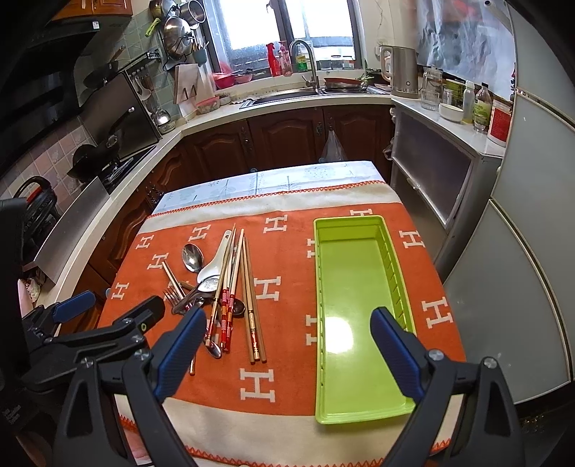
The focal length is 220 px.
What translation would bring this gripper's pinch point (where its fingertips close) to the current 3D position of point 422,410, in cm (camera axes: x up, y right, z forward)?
(-1.4, 4.0, -8.5)

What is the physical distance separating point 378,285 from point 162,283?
0.394 metres

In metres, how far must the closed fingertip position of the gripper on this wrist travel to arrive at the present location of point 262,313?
0.200

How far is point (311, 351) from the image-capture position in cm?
26.6

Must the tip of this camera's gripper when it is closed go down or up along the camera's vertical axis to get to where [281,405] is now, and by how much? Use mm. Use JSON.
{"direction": "down", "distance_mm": 158}

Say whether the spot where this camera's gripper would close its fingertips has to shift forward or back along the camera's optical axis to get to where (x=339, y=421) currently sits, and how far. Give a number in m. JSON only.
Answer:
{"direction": "forward", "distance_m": 0.035}

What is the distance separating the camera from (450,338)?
230 millimetres

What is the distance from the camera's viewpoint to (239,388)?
24.2 centimetres

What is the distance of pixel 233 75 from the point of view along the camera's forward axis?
114.7 cm

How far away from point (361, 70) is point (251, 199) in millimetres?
1428

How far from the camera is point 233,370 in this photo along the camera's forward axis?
26.0 cm

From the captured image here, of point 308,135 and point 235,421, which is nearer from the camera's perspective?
point 235,421

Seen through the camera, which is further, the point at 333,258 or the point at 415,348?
the point at 333,258

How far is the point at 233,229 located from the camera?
440mm

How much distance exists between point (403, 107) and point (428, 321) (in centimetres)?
92.0

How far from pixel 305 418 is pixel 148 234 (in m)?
0.548

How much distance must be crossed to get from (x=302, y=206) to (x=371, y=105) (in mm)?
819

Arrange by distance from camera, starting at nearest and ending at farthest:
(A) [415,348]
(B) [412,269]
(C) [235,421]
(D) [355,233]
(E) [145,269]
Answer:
(A) [415,348]
(C) [235,421]
(B) [412,269]
(D) [355,233]
(E) [145,269]

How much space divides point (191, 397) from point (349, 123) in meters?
1.175

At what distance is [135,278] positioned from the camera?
1.321 ft

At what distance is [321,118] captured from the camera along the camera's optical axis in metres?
0.926

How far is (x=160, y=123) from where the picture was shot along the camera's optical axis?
0.935 m

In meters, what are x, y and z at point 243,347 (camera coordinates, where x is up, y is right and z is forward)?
(-0.140, -0.064, 0.283)

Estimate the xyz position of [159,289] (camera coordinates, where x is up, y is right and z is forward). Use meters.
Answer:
(-0.083, -0.254, 0.372)

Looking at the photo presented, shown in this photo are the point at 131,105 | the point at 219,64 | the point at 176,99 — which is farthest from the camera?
the point at 219,64

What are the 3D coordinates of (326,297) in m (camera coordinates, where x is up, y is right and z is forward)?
(-0.074, 0.055, 0.314)

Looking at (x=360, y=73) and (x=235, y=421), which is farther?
(x=360, y=73)
